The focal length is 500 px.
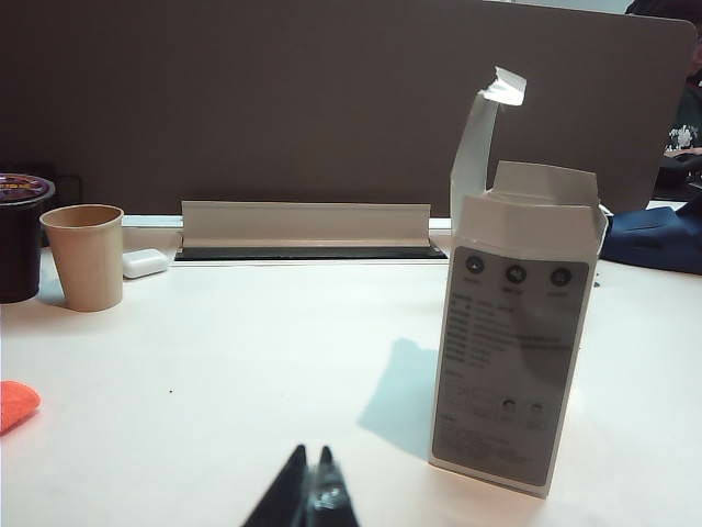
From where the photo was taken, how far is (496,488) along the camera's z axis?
1.076 ft

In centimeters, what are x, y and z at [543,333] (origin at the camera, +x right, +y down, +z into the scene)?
(10.3, 3.9, 28.2)

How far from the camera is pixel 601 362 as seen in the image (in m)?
0.48

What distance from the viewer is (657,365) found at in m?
0.49

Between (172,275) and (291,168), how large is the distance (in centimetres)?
24.8

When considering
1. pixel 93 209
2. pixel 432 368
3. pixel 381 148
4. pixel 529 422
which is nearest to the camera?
pixel 529 422

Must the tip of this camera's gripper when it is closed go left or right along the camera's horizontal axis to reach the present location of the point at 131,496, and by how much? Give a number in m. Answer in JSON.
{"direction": "left", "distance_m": 0.129}

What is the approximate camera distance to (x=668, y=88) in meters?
0.81

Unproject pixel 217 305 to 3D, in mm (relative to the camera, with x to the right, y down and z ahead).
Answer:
(-154, 44, 539)

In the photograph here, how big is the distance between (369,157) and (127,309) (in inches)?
16.29

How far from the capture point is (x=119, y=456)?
0.33m

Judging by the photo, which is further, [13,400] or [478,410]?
[13,400]

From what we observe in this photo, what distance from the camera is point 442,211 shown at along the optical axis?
2.717 feet

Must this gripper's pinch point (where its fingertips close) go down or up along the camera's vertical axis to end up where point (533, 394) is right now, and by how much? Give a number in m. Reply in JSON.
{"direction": "down", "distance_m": 0.039}

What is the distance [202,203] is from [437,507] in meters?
0.54

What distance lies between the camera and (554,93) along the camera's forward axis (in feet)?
2.56

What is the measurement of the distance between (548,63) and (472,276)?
61.8 cm

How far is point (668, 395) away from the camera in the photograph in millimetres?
440

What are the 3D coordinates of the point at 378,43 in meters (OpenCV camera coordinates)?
(0.026, -0.311, 0.703)

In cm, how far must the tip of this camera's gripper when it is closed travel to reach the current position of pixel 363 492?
24.7

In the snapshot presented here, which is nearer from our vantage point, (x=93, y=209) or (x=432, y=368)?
(x=432, y=368)

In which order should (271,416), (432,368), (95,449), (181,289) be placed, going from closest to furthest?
(95,449)
(271,416)
(432,368)
(181,289)

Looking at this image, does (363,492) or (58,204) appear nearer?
(363,492)

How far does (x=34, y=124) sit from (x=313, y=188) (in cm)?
38.1

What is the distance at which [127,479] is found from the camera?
0.32m

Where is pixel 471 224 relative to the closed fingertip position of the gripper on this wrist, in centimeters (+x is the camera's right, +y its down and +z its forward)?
(6.8, -5.9, 17.1)

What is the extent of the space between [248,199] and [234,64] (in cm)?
19.0
